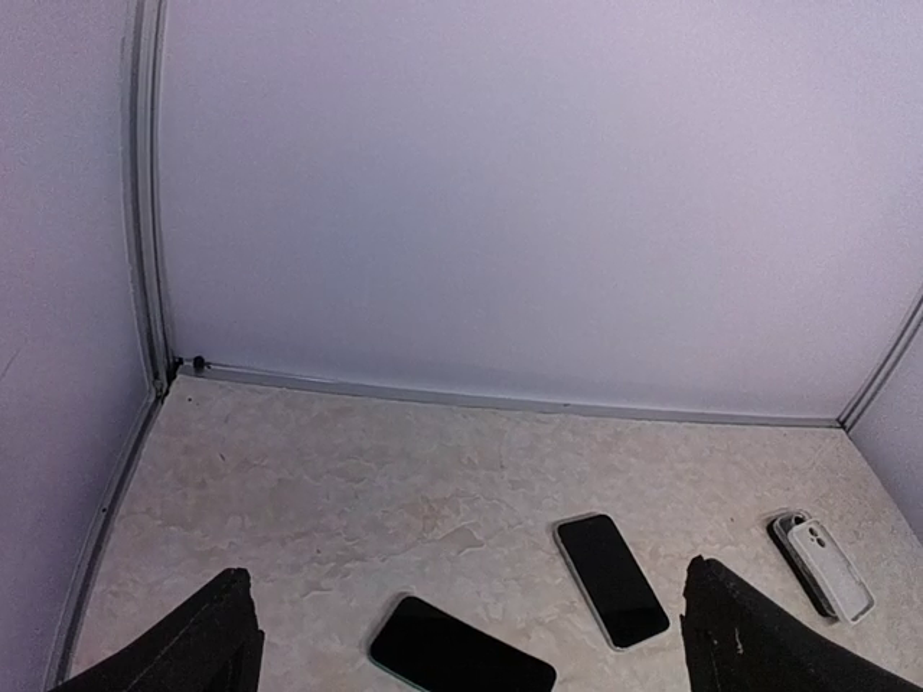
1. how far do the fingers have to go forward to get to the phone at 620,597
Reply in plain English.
21.9 cm ahead.
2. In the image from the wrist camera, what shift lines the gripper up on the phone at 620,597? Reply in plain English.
You'd go 15.1 cm right and 31.8 cm down.
